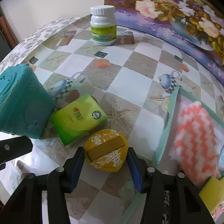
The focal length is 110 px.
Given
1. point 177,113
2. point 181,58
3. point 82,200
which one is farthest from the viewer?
point 181,58

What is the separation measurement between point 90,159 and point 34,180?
6.5 centimetres

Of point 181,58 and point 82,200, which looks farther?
point 181,58

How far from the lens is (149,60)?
20.7cm

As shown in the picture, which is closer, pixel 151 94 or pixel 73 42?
pixel 151 94

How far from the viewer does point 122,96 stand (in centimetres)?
16.8

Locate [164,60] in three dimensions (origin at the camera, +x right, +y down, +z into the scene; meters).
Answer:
(0.127, -0.126, 0.212)

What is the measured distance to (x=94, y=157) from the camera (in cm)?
10.6

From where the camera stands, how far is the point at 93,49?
0.218 metres

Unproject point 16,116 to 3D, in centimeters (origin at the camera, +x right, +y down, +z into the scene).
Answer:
(-10.2, 0.2, 7.9)

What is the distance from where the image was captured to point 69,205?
97mm

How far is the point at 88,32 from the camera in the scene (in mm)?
259

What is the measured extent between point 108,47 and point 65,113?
7.52 inches

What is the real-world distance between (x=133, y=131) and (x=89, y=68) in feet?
0.468

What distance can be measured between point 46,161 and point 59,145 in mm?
33

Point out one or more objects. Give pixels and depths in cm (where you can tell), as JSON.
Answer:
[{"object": "white pill bottle", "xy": [103, 25]}, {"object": "yellow sponge", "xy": [216, 189]}, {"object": "teal plastic box", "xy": [16, 101], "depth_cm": 7.5}, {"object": "green tissue pack", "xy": [79, 118], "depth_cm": 12.4}, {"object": "pink-and-white fluffy cloth", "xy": [195, 141]}, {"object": "mint tray", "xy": [166, 129], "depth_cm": 13.1}]

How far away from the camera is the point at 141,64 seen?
7.91 inches

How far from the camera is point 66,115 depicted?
0.415ft
